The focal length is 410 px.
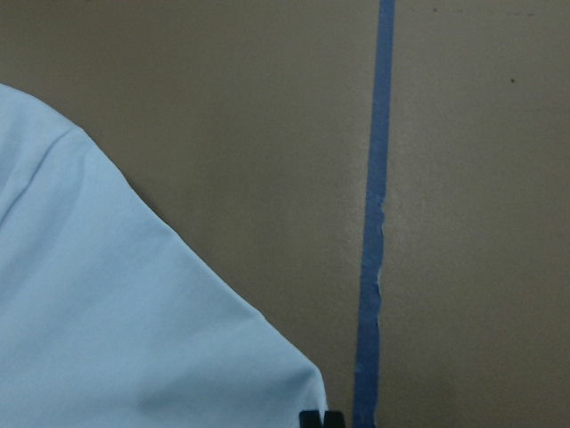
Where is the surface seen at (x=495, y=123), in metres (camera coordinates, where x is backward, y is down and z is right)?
(-0.233, -0.051, 0.119)

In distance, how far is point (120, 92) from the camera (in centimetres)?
26.1

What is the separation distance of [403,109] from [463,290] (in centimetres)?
10.9

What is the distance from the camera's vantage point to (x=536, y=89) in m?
0.242

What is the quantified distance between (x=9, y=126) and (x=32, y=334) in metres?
0.136

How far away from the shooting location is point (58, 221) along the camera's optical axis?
0.221 meters

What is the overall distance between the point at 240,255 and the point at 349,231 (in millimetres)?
56

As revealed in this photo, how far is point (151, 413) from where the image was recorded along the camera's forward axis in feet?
0.580

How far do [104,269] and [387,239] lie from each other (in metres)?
0.143

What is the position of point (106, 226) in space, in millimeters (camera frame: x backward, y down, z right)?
(-218, 8, -95)

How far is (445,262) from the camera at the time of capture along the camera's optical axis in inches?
7.84

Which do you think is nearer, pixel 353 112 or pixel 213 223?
pixel 213 223

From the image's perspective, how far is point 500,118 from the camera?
0.235 meters

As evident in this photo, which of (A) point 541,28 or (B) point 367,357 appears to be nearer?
(B) point 367,357

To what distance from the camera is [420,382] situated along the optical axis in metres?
0.176

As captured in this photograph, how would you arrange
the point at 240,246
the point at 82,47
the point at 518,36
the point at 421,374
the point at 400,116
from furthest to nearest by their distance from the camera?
1. the point at 82,47
2. the point at 518,36
3. the point at 400,116
4. the point at 240,246
5. the point at 421,374

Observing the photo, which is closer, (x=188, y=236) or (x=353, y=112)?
(x=188, y=236)

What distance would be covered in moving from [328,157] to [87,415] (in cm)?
16.9

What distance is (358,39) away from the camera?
0.269 meters

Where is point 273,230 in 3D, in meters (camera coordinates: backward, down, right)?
(-0.212, 0.009, -0.006)

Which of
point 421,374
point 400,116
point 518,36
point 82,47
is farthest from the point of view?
point 82,47

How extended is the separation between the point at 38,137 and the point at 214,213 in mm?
123

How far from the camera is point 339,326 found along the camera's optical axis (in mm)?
188
